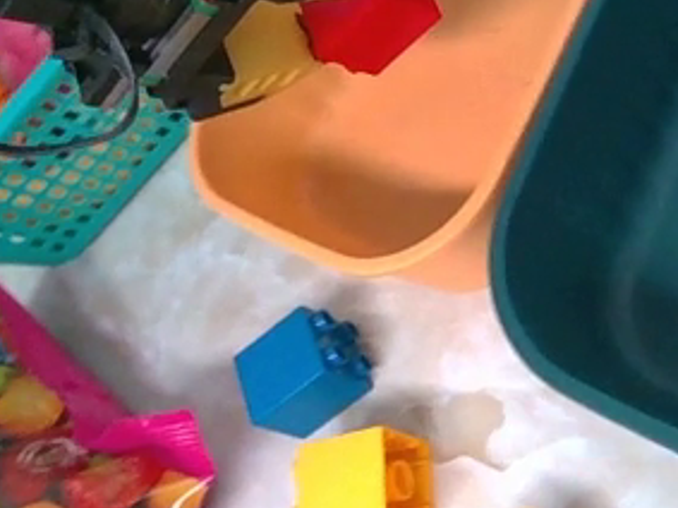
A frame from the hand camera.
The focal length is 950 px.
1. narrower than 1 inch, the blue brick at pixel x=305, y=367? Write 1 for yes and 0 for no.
0
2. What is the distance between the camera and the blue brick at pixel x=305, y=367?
35.5 centimeters
